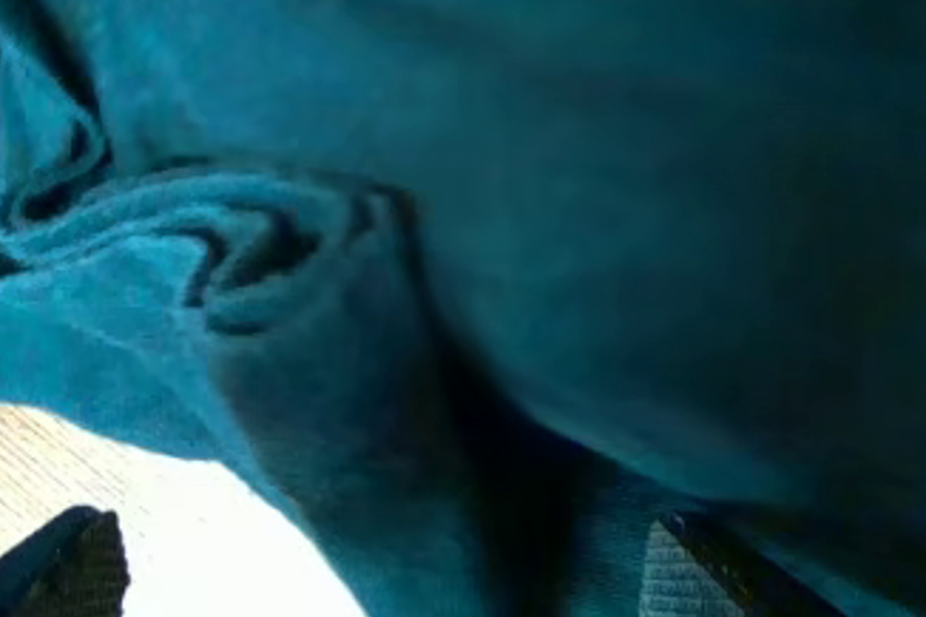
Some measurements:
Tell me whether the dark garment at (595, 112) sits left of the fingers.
no
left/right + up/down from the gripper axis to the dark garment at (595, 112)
Move the gripper 2.3 centimetres to the right and 4.0 centimetres up.
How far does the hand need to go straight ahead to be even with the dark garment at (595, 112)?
The dark garment at (595, 112) is 2.5 centimetres ahead.
